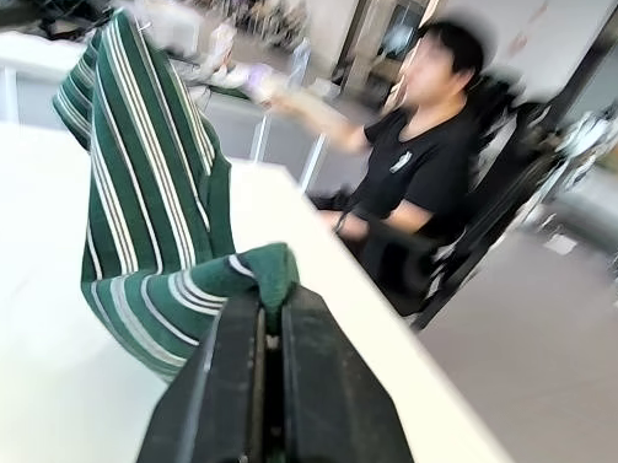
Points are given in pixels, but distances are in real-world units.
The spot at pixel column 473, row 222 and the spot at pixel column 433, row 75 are 39.1 centimeters apart.
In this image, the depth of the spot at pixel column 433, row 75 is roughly 99.3 centimeters.
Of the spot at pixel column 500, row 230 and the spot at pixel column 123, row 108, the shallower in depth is the spot at pixel column 123, row 108.
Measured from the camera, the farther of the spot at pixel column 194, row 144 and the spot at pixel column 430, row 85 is the spot at pixel column 430, row 85.
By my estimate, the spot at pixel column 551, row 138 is 95.7 centimeters from the camera.
